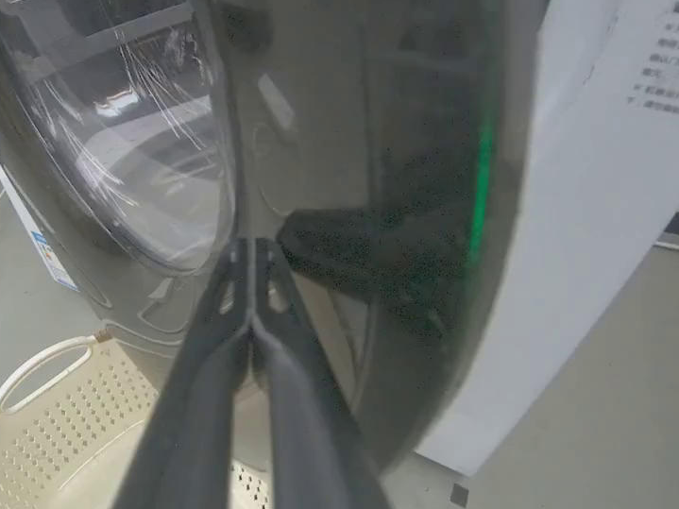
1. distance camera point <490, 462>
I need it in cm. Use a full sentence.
The camera is separated from point <490, 462> by 58 centimeters.
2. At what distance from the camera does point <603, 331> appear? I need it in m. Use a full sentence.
The estimated depth of point <603, 331> from the camera is 0.73 meters.
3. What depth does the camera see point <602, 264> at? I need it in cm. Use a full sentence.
In camera coordinates, point <602, 264> has a depth of 30 centimeters.
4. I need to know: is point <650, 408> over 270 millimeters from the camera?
yes
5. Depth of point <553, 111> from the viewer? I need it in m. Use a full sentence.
Seen from the camera, point <553, 111> lies at a depth of 0.25 meters.
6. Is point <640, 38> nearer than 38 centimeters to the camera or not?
yes
